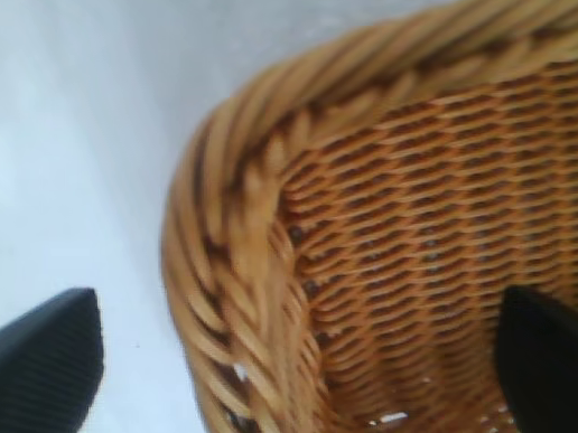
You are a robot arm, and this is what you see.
In terms of distance to the camera, between the point at 167,423 and the point at 58,74 the larger belongs to the point at 167,423.
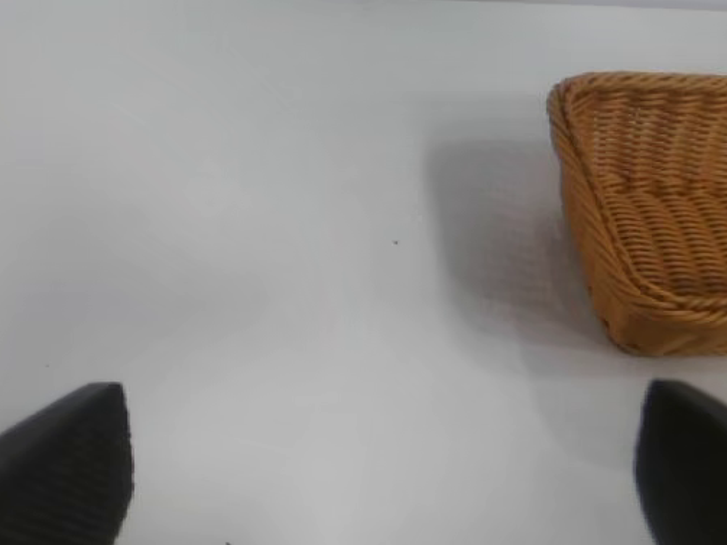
In terms of distance to the camera, between the point at 2,36 and the point at 691,537 the larger belongs to the point at 2,36.
